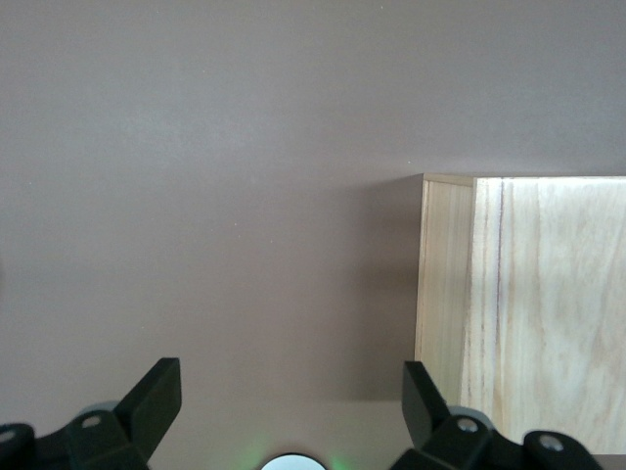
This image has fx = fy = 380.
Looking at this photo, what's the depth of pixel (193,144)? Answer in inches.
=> ~23.9 inches
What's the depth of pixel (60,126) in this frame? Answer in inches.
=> ~23.7 inches
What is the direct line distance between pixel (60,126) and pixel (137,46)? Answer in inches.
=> ~7.1 inches
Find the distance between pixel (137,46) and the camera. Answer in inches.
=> ~22.8 inches
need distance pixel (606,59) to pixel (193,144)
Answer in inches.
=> ~26.0 inches
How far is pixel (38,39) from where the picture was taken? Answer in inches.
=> ~22.8 inches
